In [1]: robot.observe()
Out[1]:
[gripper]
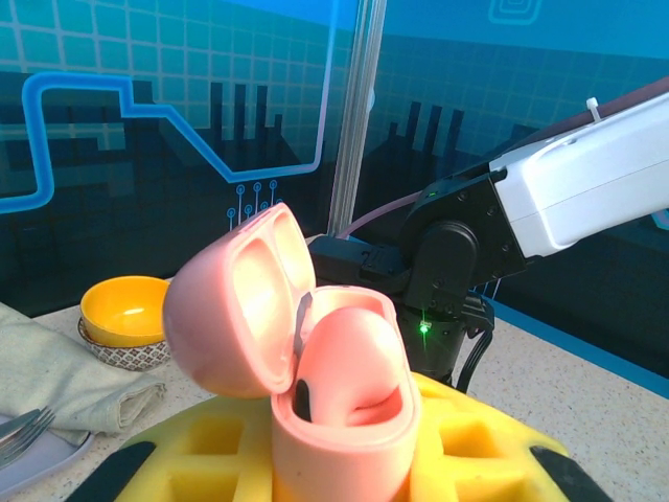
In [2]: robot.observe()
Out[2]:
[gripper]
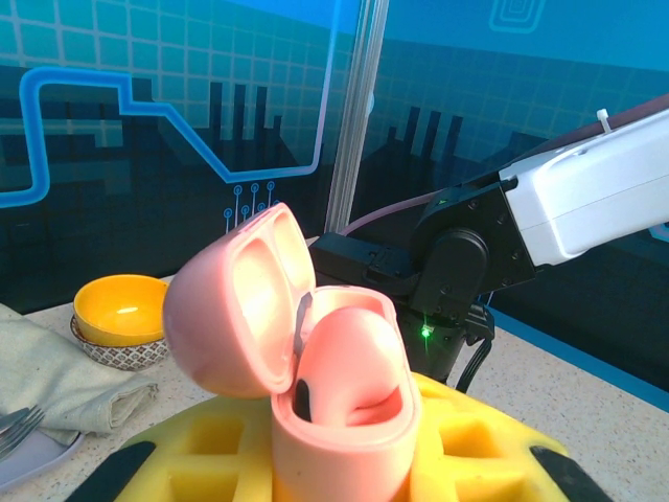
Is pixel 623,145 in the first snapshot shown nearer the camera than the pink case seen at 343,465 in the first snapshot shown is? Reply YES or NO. NO
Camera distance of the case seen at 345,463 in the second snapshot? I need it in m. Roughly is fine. 0.05 m
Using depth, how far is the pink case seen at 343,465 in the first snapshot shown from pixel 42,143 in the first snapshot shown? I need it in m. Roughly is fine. 0.55 m
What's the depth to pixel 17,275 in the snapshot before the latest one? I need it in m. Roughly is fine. 0.49 m
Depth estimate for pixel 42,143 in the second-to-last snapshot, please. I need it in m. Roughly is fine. 0.46 m
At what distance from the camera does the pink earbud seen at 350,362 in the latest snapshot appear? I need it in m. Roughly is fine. 0.06 m
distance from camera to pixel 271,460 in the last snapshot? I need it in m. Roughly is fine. 0.06 m
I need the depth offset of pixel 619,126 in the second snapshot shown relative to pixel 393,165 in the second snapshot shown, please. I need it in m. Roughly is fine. -0.59 m
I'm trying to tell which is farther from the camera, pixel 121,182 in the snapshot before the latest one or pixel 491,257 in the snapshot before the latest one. pixel 121,182 in the snapshot before the latest one
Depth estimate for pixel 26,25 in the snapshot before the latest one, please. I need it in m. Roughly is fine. 0.42 m
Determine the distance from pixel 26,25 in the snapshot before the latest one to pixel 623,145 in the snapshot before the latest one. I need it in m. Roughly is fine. 0.54 m
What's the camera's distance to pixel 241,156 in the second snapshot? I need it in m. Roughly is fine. 0.68 m
